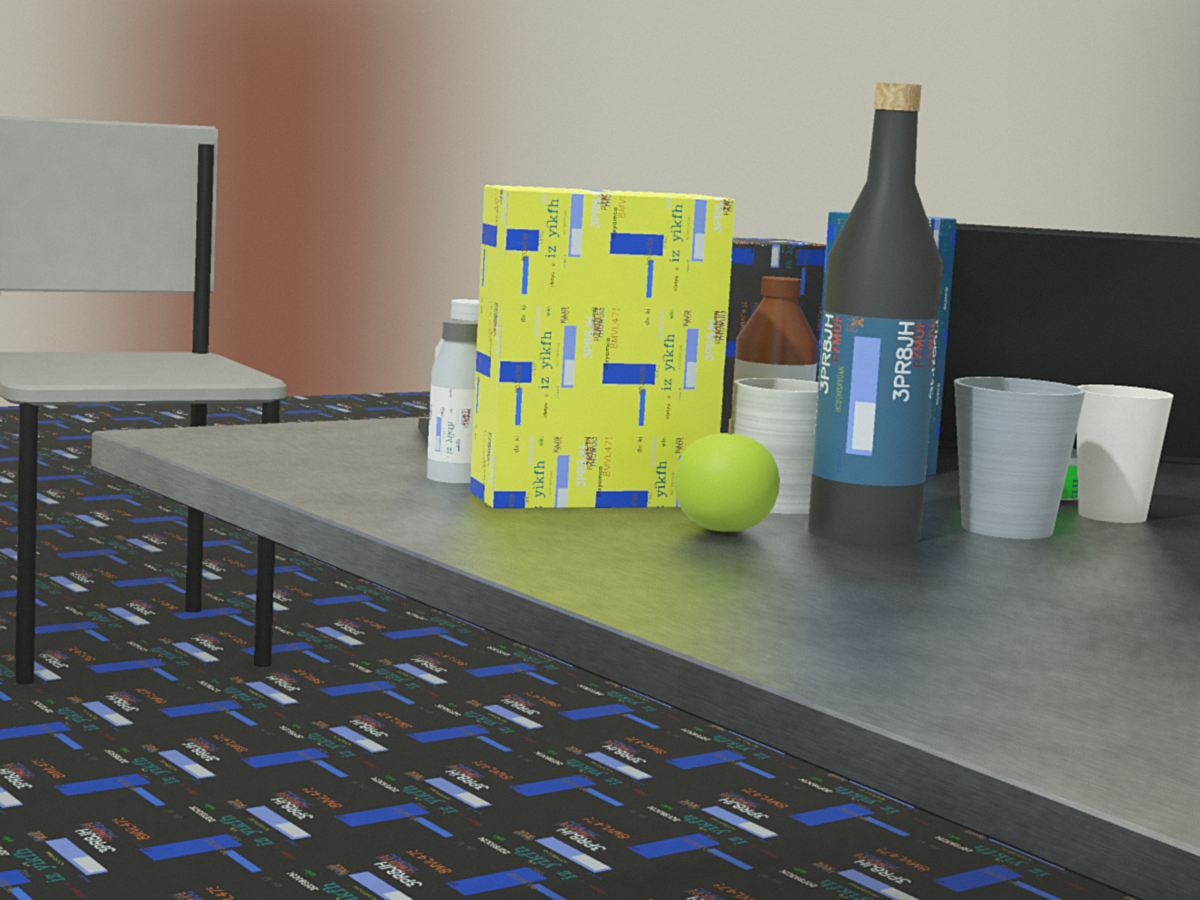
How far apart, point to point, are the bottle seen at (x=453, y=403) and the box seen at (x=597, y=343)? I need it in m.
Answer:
0.14 metres
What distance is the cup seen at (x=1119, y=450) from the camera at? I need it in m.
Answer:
1.52 metres
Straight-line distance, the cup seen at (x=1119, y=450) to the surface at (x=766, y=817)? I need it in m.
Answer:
1.38 metres
